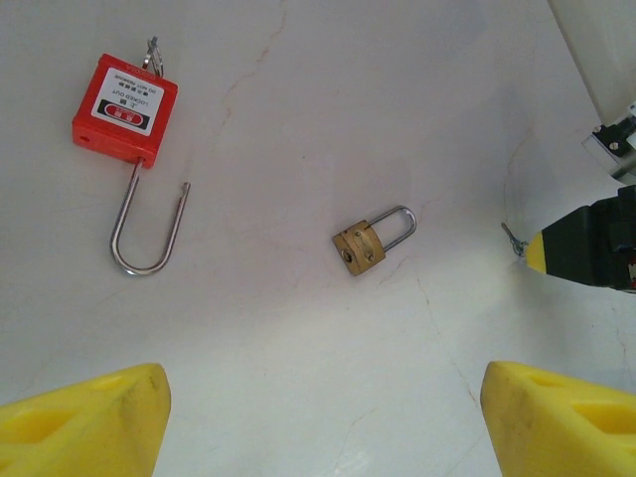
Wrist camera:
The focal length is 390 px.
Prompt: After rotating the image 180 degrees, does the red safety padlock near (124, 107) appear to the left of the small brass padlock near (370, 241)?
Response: no

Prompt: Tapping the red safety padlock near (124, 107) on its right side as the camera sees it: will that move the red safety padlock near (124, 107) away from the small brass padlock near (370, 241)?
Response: yes

